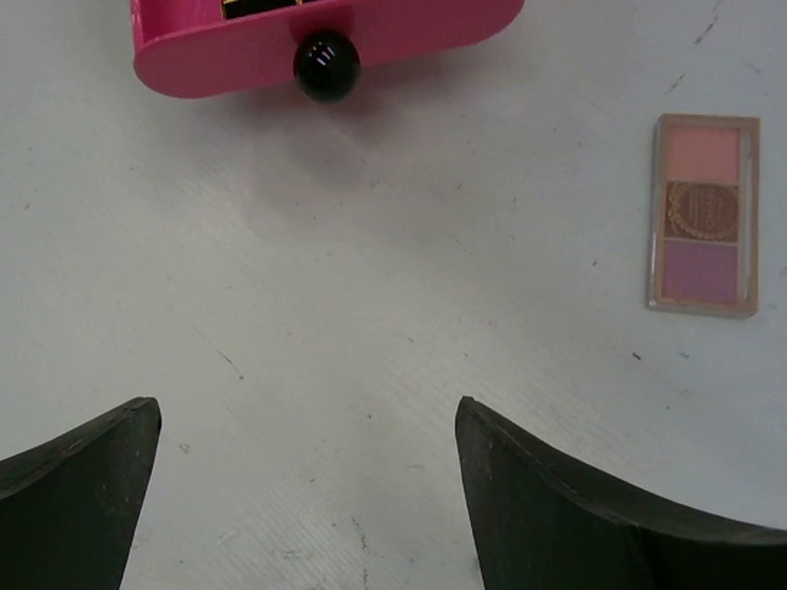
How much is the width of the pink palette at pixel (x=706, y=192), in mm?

48 mm

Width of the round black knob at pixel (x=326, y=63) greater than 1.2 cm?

yes

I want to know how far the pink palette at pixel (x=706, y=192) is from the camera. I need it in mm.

279 mm

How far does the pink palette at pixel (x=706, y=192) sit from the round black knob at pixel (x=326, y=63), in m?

0.199 m

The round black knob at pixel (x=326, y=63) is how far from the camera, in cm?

24.4 cm

